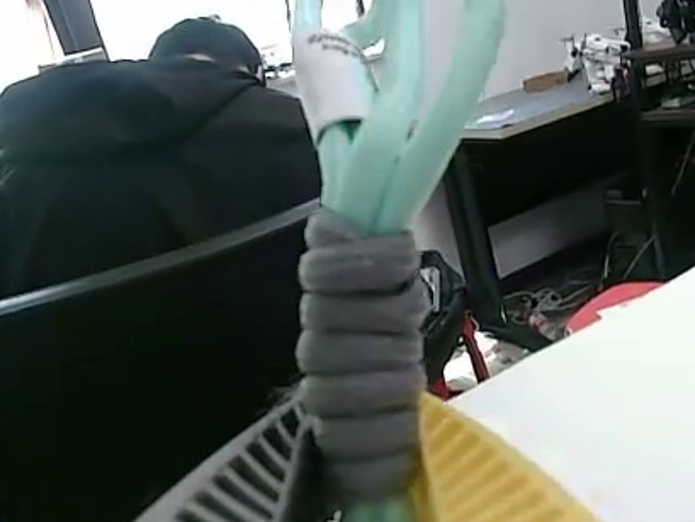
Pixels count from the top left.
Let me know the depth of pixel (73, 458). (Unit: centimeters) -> About 70.3 centimeters
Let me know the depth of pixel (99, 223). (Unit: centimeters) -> About 81.4 centimeters
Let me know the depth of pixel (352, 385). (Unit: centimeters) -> About 11.7 centimeters
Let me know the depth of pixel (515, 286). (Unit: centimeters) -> About 222.4 centimeters
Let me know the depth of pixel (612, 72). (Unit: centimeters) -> About 175.5 centimeters
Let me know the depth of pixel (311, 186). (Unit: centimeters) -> About 83.5 centimeters
